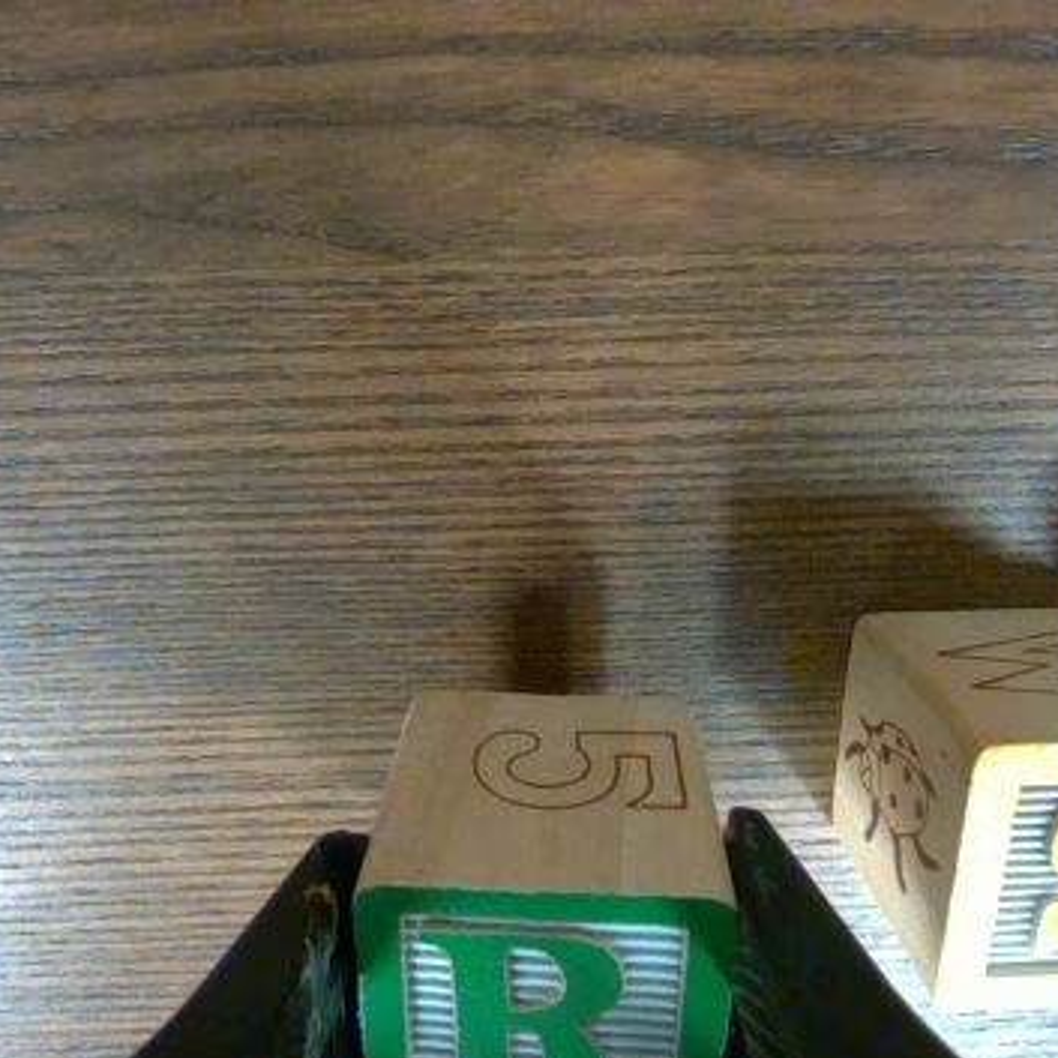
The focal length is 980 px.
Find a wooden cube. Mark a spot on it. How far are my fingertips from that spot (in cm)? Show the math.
Where the fingertips would meet: pixel (510, 884), depth ≈ 9.5 cm
Wooden cube: pixel (540, 909), depth ≈ 7.6 cm
Ahead = object depth - fingertip depth = 7.6 - 9.5 = -1.9 cm
Right of the fingertips ≈ 0.3 cm
Down from the fingertips ≈ -0.5 cm
Total distance = sqrt(ahead^2 + right^2 + down^2) = sqrt((-1.9)^2 + 0.3^2 + (-0.5)^2) = 2.0 cm
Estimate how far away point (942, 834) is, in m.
0.093
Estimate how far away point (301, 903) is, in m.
0.075
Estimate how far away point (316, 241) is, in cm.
10.1
